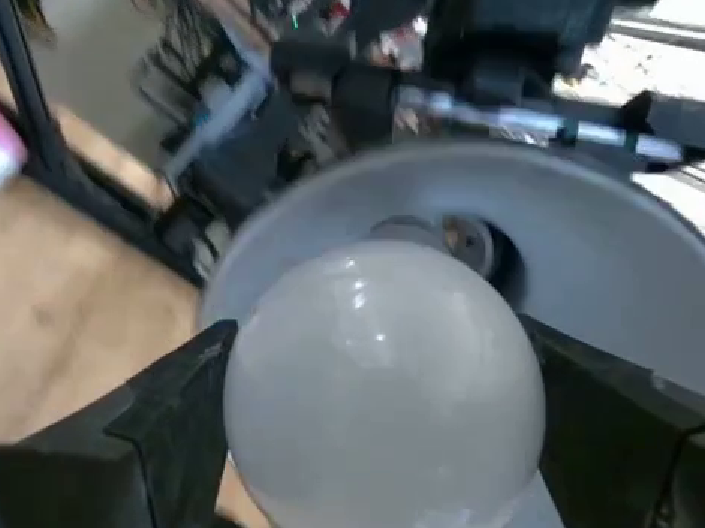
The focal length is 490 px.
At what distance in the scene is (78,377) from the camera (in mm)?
350

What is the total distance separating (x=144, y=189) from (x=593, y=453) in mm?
615

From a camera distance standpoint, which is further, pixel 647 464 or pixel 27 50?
pixel 27 50

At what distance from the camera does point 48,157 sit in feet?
1.46

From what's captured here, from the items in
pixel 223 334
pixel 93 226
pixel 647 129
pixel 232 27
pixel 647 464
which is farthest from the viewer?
pixel 232 27

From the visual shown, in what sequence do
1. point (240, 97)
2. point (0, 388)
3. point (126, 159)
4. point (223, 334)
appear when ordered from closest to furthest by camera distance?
point (223, 334), point (0, 388), point (126, 159), point (240, 97)

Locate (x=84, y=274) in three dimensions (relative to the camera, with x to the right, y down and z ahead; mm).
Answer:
(-245, 10, 426)

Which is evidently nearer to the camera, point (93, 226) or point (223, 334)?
point (223, 334)

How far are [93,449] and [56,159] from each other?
0.49 meters

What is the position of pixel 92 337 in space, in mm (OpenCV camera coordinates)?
(-215, 60, 385)

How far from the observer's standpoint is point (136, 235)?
50.2cm

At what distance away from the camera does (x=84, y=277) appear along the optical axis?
0.42 m

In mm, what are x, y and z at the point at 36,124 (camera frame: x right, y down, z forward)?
(-293, -129, 427)

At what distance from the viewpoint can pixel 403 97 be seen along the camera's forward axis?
0.20 metres

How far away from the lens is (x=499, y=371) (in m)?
0.08

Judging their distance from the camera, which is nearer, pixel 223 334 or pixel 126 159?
pixel 223 334

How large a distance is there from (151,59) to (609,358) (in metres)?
3.48

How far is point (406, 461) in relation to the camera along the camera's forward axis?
3.16 inches

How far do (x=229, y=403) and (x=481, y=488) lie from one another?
45 mm

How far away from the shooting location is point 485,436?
8.0 cm

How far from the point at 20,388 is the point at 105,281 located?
150 mm

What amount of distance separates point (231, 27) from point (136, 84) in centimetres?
119.6

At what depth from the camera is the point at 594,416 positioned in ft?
0.25
